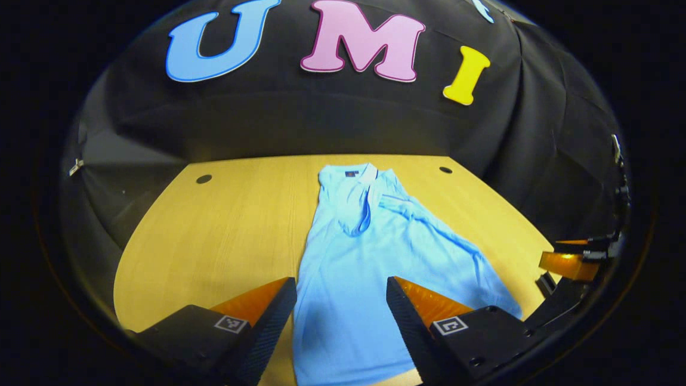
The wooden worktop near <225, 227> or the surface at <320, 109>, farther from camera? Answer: surface at <320, 109>
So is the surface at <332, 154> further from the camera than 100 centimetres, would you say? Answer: nope
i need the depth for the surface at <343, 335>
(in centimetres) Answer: 18.0
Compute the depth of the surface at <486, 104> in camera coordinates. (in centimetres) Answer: 56.7
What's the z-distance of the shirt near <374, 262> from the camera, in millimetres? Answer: 292
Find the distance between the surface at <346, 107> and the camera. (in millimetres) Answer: 515
